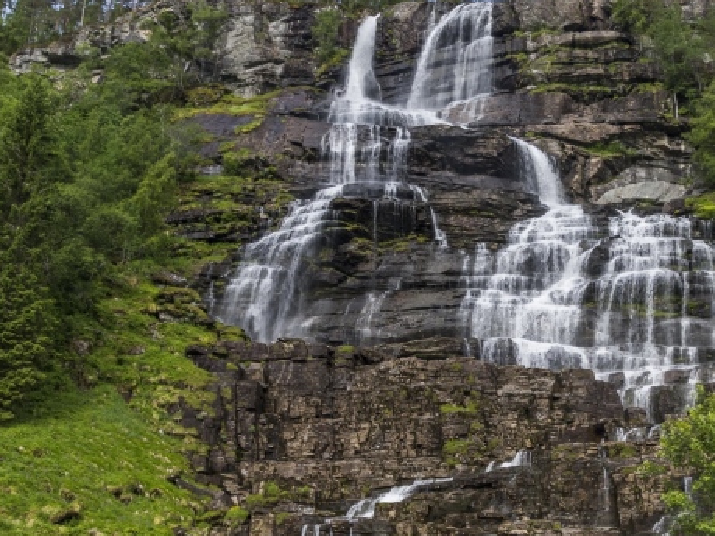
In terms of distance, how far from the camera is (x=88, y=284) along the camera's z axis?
47731 mm

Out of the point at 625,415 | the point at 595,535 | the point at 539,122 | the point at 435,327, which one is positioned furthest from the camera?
the point at 539,122

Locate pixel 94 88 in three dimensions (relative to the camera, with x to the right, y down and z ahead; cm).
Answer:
(-2100, -1459, 7540)

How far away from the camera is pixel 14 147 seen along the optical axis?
4468cm

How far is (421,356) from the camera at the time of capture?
149ft

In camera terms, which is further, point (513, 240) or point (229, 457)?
point (513, 240)

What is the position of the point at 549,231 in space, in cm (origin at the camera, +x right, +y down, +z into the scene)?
(1210, -231, 5476)

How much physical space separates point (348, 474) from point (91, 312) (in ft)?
55.8

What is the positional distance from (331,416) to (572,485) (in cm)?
1265

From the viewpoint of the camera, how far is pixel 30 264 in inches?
1658

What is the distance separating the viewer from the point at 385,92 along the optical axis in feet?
263

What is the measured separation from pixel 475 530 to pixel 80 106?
4707 cm

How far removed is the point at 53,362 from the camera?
42003mm

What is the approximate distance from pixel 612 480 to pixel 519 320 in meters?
13.8

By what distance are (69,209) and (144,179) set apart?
1056 centimetres

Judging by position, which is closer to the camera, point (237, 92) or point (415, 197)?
point (415, 197)

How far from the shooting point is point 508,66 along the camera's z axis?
255 ft

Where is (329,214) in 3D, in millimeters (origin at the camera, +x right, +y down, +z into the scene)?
(-1579, -3355, 56146)

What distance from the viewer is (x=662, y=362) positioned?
43.1m

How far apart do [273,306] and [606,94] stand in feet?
122

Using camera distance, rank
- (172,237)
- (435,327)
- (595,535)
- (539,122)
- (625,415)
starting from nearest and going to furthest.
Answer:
(595,535)
(625,415)
(435,327)
(172,237)
(539,122)

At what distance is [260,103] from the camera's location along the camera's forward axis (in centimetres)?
7854
